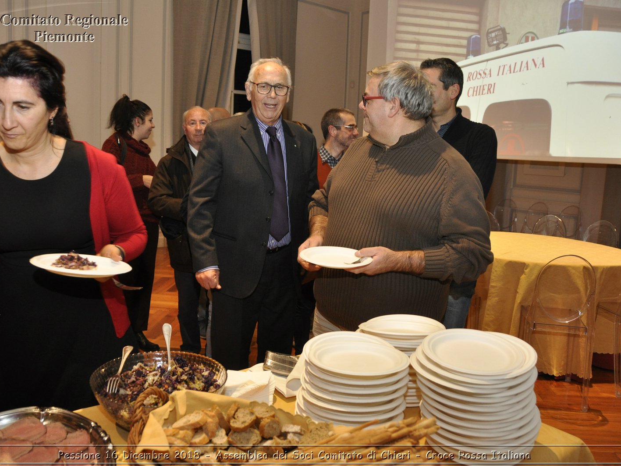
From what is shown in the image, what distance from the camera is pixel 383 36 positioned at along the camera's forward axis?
540cm

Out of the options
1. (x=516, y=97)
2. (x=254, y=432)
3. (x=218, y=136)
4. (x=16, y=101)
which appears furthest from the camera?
(x=516, y=97)

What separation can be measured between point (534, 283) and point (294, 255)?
1.72m

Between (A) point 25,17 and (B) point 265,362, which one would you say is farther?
(A) point 25,17

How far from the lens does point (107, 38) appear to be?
598cm

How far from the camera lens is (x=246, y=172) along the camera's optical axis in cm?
233

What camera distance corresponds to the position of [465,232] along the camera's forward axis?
1663 mm

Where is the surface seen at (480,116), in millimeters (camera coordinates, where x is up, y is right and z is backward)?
(1095, 1591, -4875)

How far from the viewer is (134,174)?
3.56 m

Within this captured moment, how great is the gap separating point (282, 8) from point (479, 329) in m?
5.65

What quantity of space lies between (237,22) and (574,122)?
481cm

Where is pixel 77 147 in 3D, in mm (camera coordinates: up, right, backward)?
(266, -725, -1579)

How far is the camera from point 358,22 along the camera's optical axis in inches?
329

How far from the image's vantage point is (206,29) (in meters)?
6.79

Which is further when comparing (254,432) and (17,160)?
(17,160)

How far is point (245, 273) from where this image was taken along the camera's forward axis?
236cm

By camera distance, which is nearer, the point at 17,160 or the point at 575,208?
the point at 17,160

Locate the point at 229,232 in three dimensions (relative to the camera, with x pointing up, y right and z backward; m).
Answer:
(0.00, -0.37, -2.37)

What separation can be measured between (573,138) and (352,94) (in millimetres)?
4653

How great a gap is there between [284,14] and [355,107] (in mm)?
1839

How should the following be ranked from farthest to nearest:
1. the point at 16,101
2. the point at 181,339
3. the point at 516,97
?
the point at 516,97 → the point at 181,339 → the point at 16,101

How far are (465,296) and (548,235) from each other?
2.56 m

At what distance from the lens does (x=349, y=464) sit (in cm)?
87
